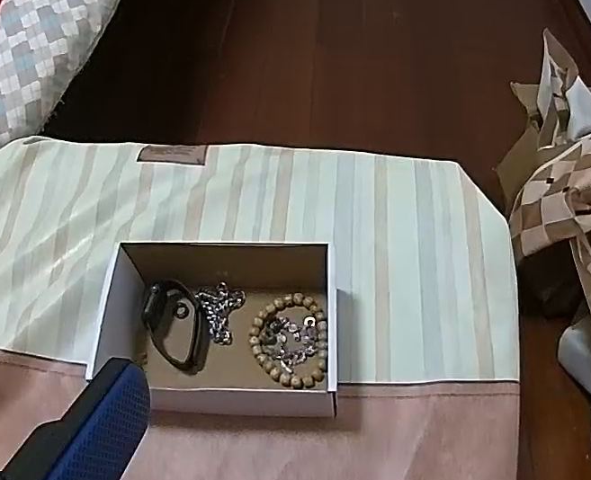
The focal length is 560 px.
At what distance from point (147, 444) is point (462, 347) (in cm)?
27.2

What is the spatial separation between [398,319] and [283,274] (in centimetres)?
10.4

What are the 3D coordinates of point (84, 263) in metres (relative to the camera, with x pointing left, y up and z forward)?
(0.201, -0.024, 0.499)

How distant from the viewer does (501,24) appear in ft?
4.557

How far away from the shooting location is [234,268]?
460mm

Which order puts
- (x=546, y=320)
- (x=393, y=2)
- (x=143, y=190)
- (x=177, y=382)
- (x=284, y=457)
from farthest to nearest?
(x=393, y=2) → (x=546, y=320) → (x=143, y=190) → (x=177, y=382) → (x=284, y=457)

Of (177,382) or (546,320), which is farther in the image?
(546,320)

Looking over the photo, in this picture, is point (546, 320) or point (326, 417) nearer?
point (326, 417)

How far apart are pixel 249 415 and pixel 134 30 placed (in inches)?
52.29

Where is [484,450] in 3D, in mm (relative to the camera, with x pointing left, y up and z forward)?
(-143, -168, 395)

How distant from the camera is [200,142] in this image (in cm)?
120.8

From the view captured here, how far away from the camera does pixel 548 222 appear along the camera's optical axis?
716 mm

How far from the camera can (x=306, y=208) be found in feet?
1.734

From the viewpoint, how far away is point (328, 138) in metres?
1.190

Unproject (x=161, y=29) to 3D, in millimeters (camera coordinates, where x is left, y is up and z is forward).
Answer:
(390, 579, 1446)

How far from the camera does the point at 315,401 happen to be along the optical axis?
380mm

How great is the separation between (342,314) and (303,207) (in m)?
0.117

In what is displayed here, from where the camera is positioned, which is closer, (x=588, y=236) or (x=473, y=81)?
(x=588, y=236)

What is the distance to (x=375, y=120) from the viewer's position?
1.212m

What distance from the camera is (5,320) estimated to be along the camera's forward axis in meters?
0.476

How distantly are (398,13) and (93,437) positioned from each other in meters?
1.527

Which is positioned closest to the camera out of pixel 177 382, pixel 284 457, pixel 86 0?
pixel 284 457

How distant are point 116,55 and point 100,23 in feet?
2.078
